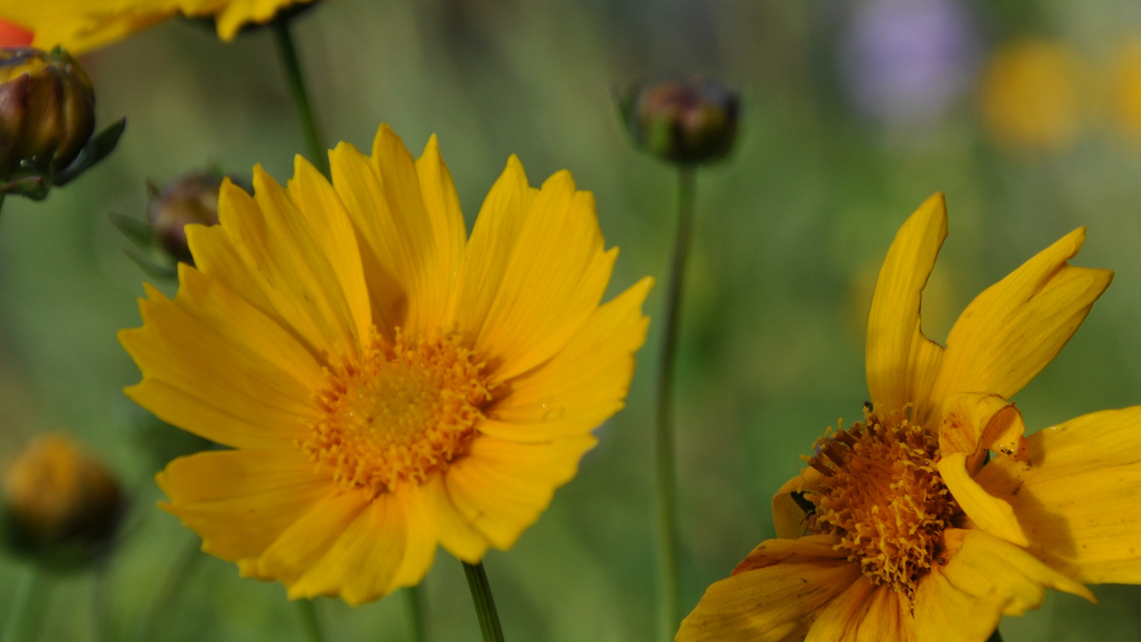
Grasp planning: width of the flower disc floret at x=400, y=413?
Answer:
approximately 17mm
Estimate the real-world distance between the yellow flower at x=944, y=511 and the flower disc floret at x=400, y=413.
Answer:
approximately 49mm
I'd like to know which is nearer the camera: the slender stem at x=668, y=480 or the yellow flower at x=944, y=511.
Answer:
the yellow flower
